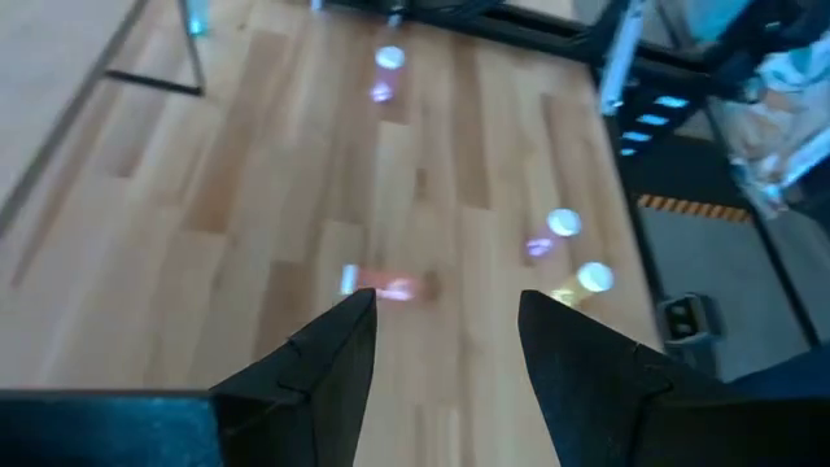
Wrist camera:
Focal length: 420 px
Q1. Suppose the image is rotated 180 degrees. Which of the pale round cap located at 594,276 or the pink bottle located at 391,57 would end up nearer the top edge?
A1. The pale round cap.

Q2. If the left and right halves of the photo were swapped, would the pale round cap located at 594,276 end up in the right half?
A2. No.

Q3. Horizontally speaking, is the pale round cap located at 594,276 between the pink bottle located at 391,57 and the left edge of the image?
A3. No.

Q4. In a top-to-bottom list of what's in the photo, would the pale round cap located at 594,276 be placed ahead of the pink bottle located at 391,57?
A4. No.

